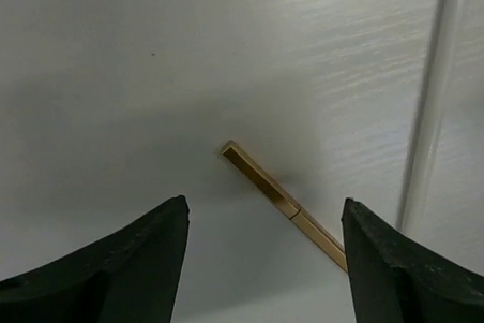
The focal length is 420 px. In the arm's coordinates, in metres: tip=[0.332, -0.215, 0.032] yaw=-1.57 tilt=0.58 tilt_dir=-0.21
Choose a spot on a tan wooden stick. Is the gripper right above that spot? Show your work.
Tan wooden stick: at (282, 202)
Going straight down, the gripper lands at: (259, 185)
Gap right in the picture ≈ 0.008 m
Gap up in the picture ≈ -0.008 m
Picture right, in the arm's axes = (cos(yaw), sin(yaw)) = (cos(-1.57), sin(-1.57)) = (0.001, -1.000)
Picture up, in the arm's axes = (-sin(yaw), cos(yaw)) = (1.000, 0.001)
Move = gap right × picture right + gap up × picture up = 0.008 × (0.001, -1.000) + (-0.008) × (1.000, 0.001) = (-0.008, -0.008) m
Goal = tip + move = (0.332, -0.215) + (-0.008, -0.008) = (0.324, -0.223) m
Distance to move = √((-0.008)² + (-0.008)²) = 0.011 m
Lined up (within 0.02 m)? 0.011 < 0.02, so yes
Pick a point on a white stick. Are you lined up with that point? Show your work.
White stick: at (435, 77)
Going straight down, the gripper lands at: (259, 185)
Gap right in the picture ≈ 0.068 m
Gap up in the picture ≈ 0.041 m
Picture right, in the arm's axes = (cos(yaw), sin(yaw)) = (cos(-1.57), sin(-1.57)) = (0.001, -1.000)
Picture up, in the arm's axes = (-sin(yaw), cos(yaw)) = (1.000, 0.001)
Move = gap right × picture right + gap up × picture up = 0.068 × (0.001, -1.000) + 0.041 × (1.000, 0.001) = (0.041, -0.068) m
Goal = tip + move = (0.332, -0.215) + (0.041, -0.068) = (0.373, -0.283) m
Distance to move = √(0.041² + (-0.068)²) = 0.079 m
Lined up (within 0.02 m)? 0.079 ≥ 0.02, so no
